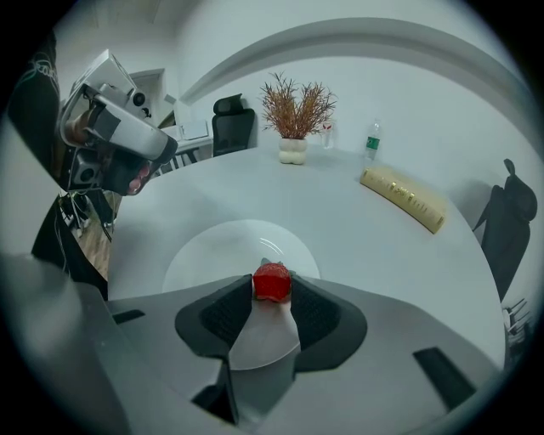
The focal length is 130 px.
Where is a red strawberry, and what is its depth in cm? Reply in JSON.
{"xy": [273, 281], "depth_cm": 8.1}
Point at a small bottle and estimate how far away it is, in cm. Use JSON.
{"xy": [372, 140], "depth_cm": 49.4}
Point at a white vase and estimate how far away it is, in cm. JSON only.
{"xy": [292, 152], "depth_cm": 38.2}
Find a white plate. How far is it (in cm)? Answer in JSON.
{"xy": [212, 251], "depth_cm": 13.6}
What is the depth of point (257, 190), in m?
0.26
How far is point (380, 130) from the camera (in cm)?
46.8
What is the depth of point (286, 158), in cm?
40.0
